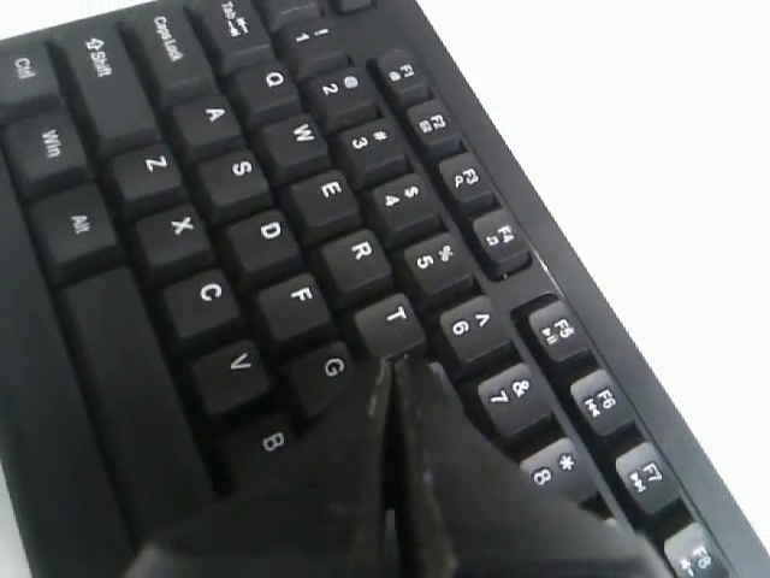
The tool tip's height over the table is 1.3 inches.
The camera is 6.2 inches above the table.
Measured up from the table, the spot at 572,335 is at 0.8 inches.
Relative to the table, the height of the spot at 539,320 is 0.8 inches.
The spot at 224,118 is 0.8 inches above the table.
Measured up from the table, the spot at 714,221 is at 0.0 inches.
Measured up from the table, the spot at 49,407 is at 0.6 inches.
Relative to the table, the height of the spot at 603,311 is 0.7 inches.
